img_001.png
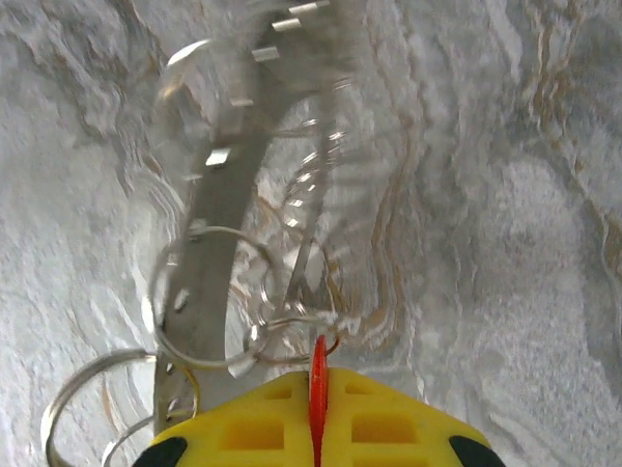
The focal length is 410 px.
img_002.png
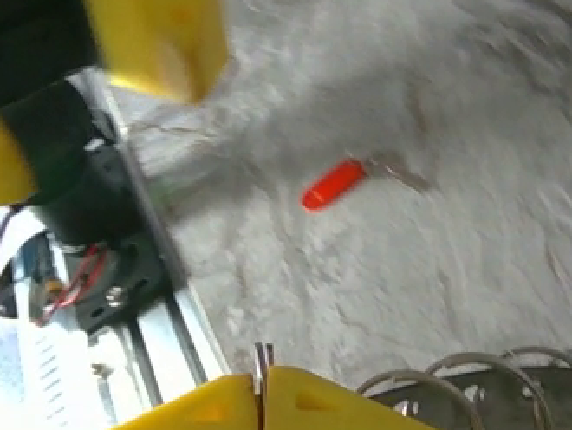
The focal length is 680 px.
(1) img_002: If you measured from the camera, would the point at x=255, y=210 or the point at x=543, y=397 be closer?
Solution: The point at x=543, y=397.
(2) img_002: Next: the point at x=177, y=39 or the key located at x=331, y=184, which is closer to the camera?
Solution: The point at x=177, y=39.
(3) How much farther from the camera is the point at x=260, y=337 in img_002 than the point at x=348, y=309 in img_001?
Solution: 215 millimetres.
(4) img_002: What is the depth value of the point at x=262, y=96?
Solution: 562 millimetres.
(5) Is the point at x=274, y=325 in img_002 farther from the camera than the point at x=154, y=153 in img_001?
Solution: Yes.
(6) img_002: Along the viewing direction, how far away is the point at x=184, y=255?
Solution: 479 millimetres.
